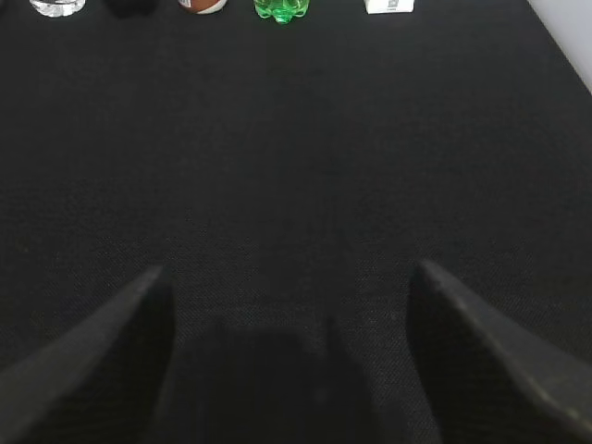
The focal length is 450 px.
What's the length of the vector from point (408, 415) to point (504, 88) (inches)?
approx 10.9 in
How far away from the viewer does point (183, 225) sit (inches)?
I'd say 11.9 in.
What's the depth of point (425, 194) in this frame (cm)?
It's 31.4 cm away.
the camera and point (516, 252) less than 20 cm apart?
Nope.
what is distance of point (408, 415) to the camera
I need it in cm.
Roughly 23.0 cm.
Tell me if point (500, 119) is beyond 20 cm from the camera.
Yep.
